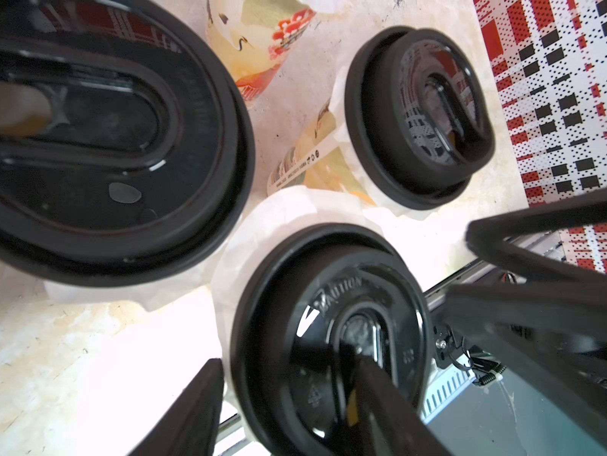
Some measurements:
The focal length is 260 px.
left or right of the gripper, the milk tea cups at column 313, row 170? right
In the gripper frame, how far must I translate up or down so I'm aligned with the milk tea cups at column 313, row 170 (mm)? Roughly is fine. 41 mm up
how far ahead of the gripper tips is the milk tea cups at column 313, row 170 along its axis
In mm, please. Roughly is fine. approximately 110 mm
